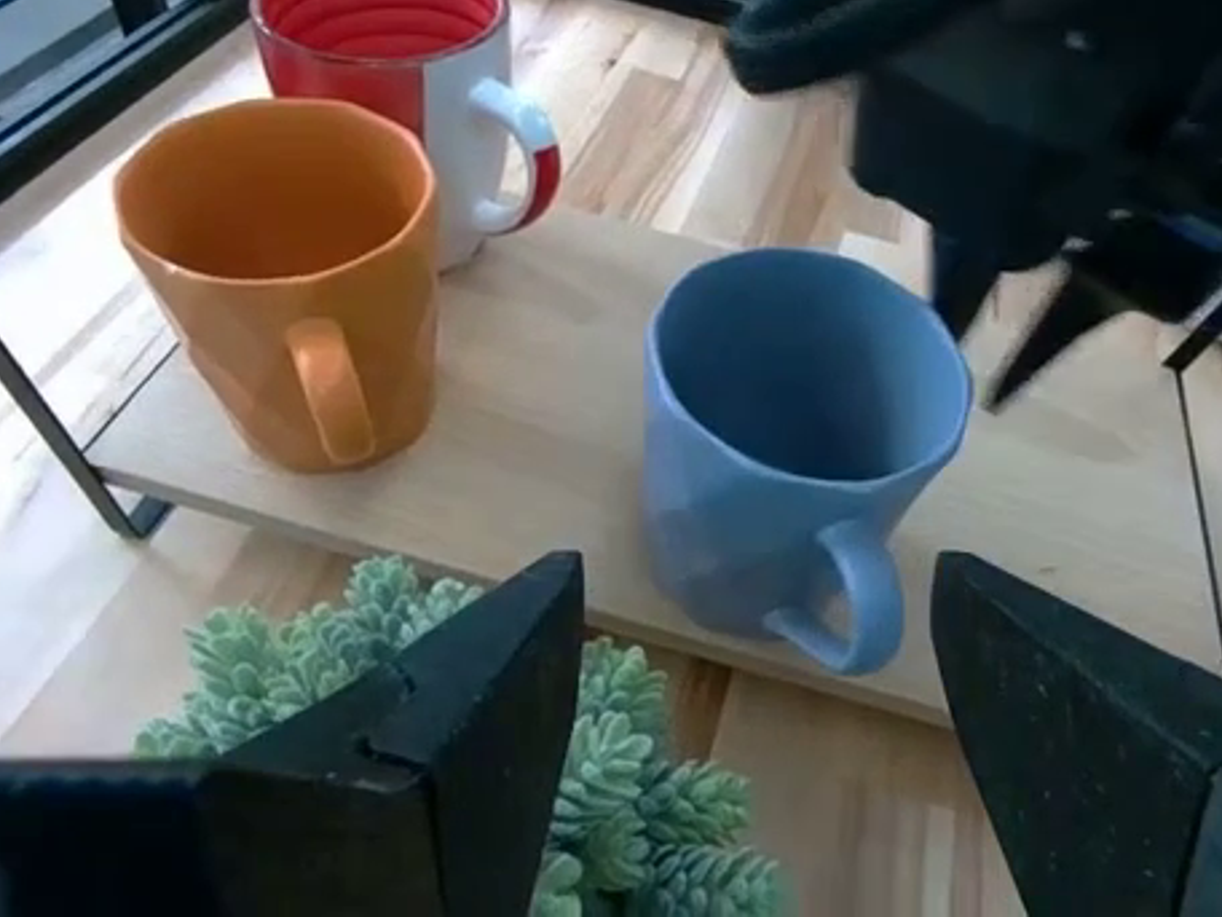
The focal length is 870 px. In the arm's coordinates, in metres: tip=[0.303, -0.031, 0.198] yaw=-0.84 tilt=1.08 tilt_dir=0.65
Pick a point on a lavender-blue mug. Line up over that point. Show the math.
Lavender-blue mug: at (807, 451)
Going straight down, the gripper lands at: (676, 846)
Offset right in the image ≈ 0.046 m
Offset up in the image ≈ 0.134 m
Image right, in the arm's axes = (cos(yaw), sin(yaw)) = (cos(-0.84), sin(-0.84)) = (0.667, -0.745)
Image up, in the arm's axes = (-sin(yaw), cos(yaw)) = (0.745, 0.667)
Move = offset right × image right + offset up × image up = 0.046 × (0.667, -0.745) + 0.134 × (0.745, 0.667) = (0.131, 0.055) m
Goal = tip + move = (0.303, -0.031) + (0.131, 0.055) = (0.434, 0.024) m
Length of the move = √(0.131² + 0.055²) = 0.142 m
Lined up to begin with (within 0.02 m)? 0.142 ≥ 0.02, so no
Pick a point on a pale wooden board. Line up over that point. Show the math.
Pale wooden board: at (553, 328)
Going straight down, the gripper lands at: (676, 846)
Offset right in the image ≈ -0.047 m
Offset up in the image ≈ 0.214 m
Image right, in the arm's axes = (cos(yaw), sin(yaw)) = (cos(-0.84), sin(-0.84)) = (0.667, -0.745)
Image up, in the arm's axes = (-sin(yaw), cos(yaw)) = (0.745, 0.667)
Move = offset right × image right + offset up × image up = -0.047 × (0.667, -0.745) + 0.214 × (0.745, 0.667) = (0.128, 0.178) m
Goal = tip + move = (0.303, -0.031) + (0.128, 0.178) = (0.431, 0.147) m
Length of the move = √(0.128² + 0.178²) = 0.219 m
Lined up to begin with (within 0.02 m)? 0.219 ≥ 0.02, so no
